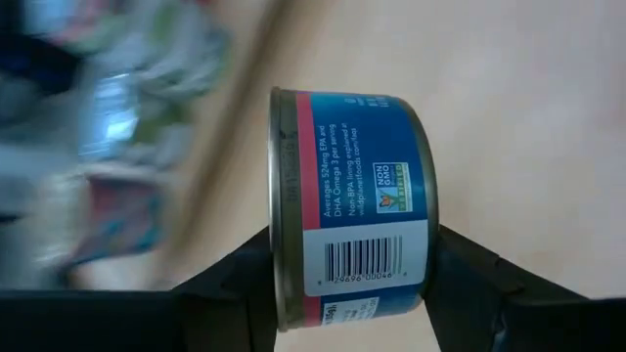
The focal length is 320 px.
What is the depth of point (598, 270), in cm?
19.2
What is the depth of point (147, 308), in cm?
3.5
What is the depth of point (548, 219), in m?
0.208
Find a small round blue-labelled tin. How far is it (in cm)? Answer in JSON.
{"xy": [353, 199], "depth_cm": 8.1}
